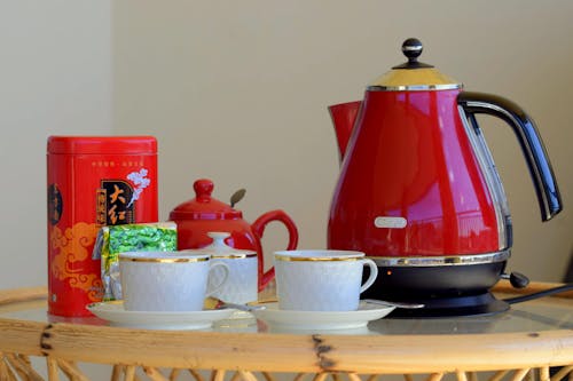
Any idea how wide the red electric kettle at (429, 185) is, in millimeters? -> 208 mm.
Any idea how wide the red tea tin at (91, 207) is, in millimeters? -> 105 mm.
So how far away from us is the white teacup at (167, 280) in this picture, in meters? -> 1.372 m.
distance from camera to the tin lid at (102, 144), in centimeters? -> 150.8 cm.
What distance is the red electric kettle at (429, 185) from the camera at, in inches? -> 59.5 in.
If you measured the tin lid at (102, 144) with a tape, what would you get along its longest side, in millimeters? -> 101 mm.
